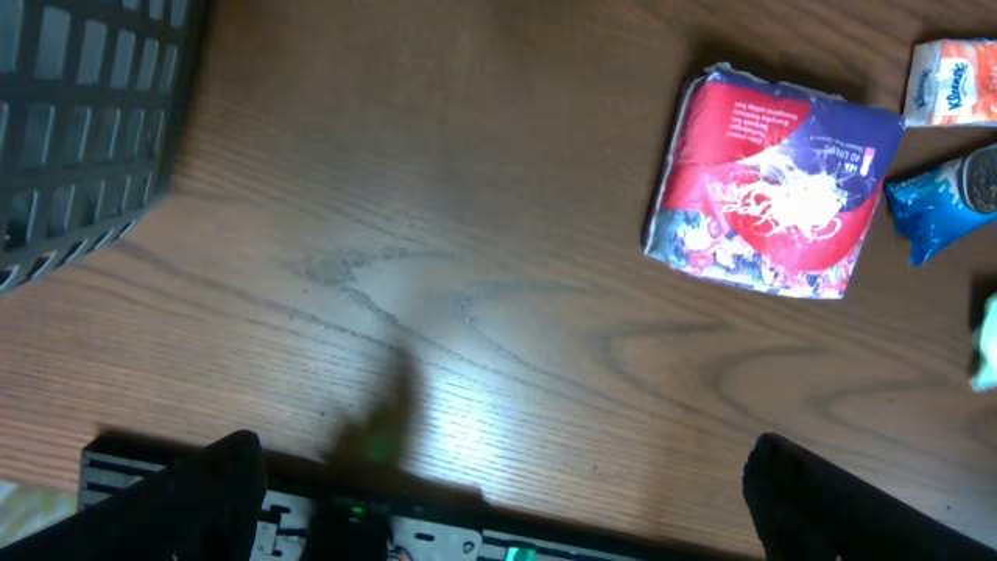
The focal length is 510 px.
[request] Distance from the end of the fingers to the orange-and-white packet, please. No need to be exact.
[reply] around 40 cm
